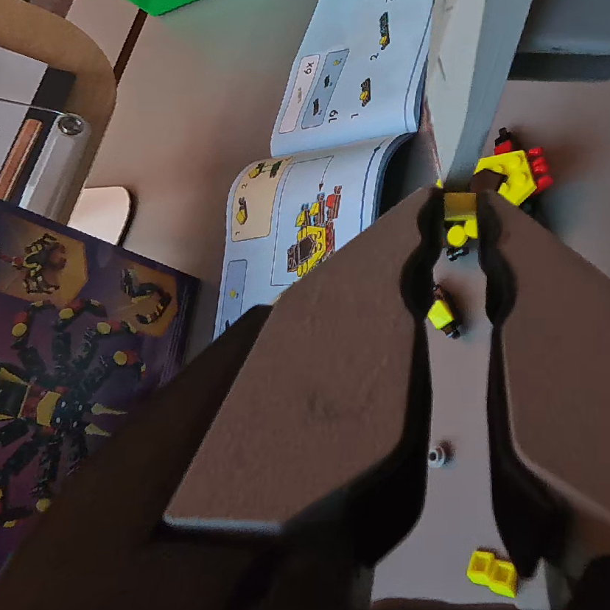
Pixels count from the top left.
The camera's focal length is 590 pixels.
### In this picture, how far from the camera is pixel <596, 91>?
216 millimeters.

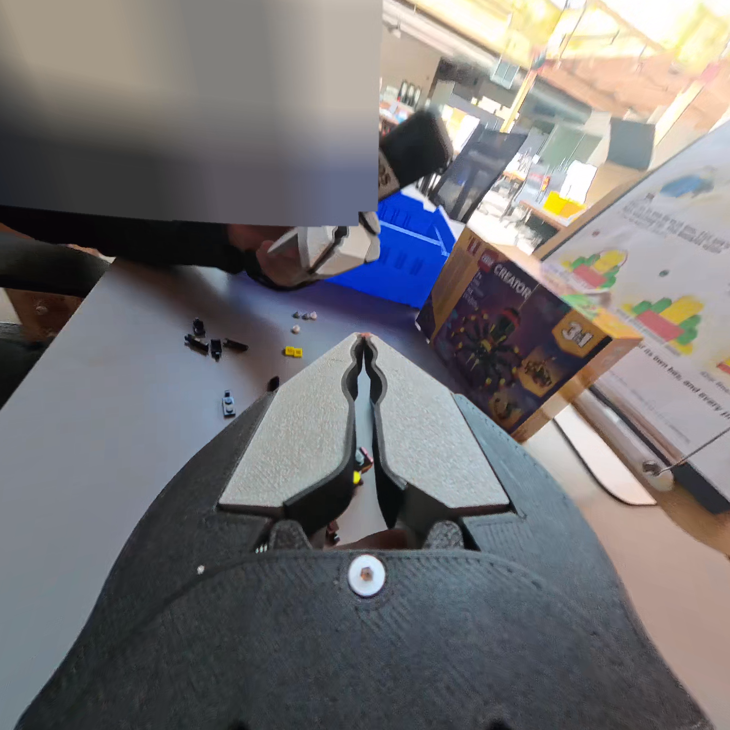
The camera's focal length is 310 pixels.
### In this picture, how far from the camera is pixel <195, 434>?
217 millimeters.

